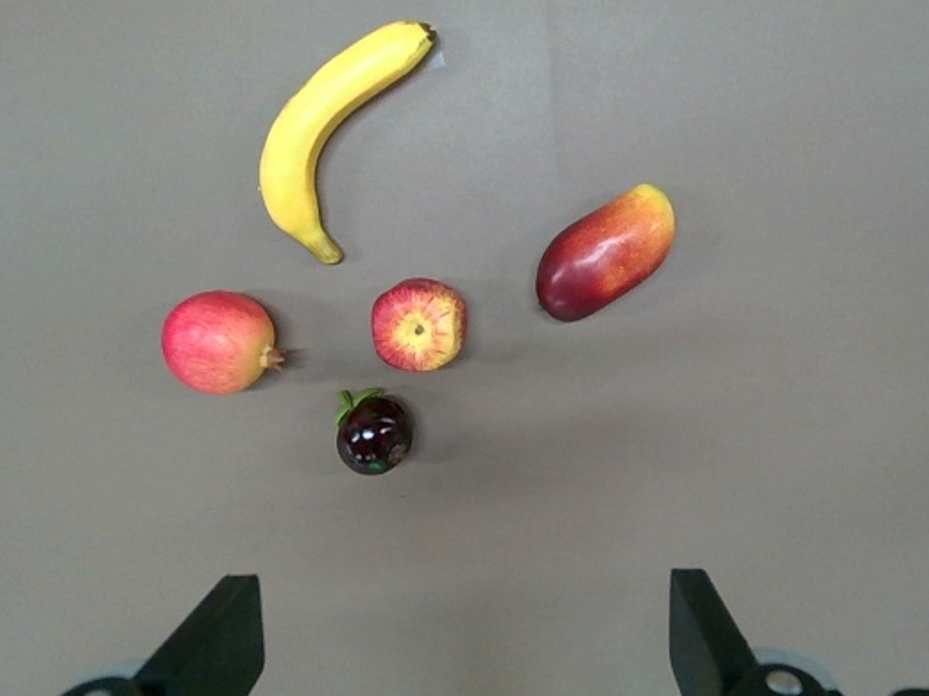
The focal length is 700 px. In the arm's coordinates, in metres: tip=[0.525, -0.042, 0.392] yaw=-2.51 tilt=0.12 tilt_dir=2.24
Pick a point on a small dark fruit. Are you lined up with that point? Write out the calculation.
Small dark fruit: pixel (375, 426)
Going straight down, the gripper lands at: (498, 303)
Offset right in the image ≈ -0.094 m
Offset up in the image ≈ -0.083 m
Image right, in the arm's axes = (cos(yaw), sin(yaw)) = (cos(-2.51), sin(-2.51)) = (-0.807, -0.590)
Image up, in the arm's axes = (-sin(yaw), cos(yaw)) = (0.590, -0.807)
Move = offset right * image right + offset up * image up = -0.094 * (-0.807, -0.590) + (-0.083) * (0.590, -0.807) = (0.027, 0.122) m
Goal = tip + move = (0.525, -0.042) + (0.027, 0.122) = (0.552, 0.080) m
Length of the move = sqrt(0.027^2 + 0.122^2) = 0.125 m
Lined up (within 0.02 m)? 0.125 >= 0.02, so no
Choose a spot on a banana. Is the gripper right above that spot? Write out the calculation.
Banana: pixel (394, 49)
Going straight down, the gripper lands at: (498, 303)
Offset right in the image ≈ -0.068 m
Offset up in the image ≈ 0.188 m
Image right, in the arm's axes = (cos(yaw), sin(yaw)) = (cos(-2.51), sin(-2.51)) = (-0.807, -0.590)
Image up, in the arm's axes = (-sin(yaw), cos(yaw)) = (0.590, -0.807)
Move = offset right * image right + offset up * image up = -0.068 * (-0.807, -0.590) + 0.188 * (0.590, -0.807) = (0.166, -0.112) m
Goal = tip + move = (0.525, -0.042) + (0.166, -0.112) = (0.691, -0.154) m
Length of the move = sqrt(0.166^2 + (-0.112)^2) = 0.200 m
Lined up (within 0.02 m)? 0.200 >= 0.02, so no
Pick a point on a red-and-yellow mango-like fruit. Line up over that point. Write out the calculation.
Red-and-yellow mango-like fruit: pixel (613, 247)
Going straight down, the gripper lands at: (498, 303)
Offset right in the image ≈ 0.083 m
Offset up in the image ≈ 0.048 m
Image right, in the arm's axes = (cos(yaw), sin(yaw)) = (cos(-2.51), sin(-2.51)) = (-0.807, -0.590)
Image up, in the arm's axes = (-sin(yaw), cos(yaw)) = (0.590, -0.807)
Move = offset right * image right + offset up * image up = 0.083 * (-0.807, -0.590) + 0.048 * (0.590, -0.807) = (-0.039, -0.088) m
Goal = tip + move = (0.525, -0.042) + (-0.039, -0.088) = (0.486, -0.130) m
Length of the move = sqrt((-0.039)^2 + (-0.088)^2) = 0.096 m
Lined up before the move (within 0.02 m)? 0.096 >= 0.02, so no
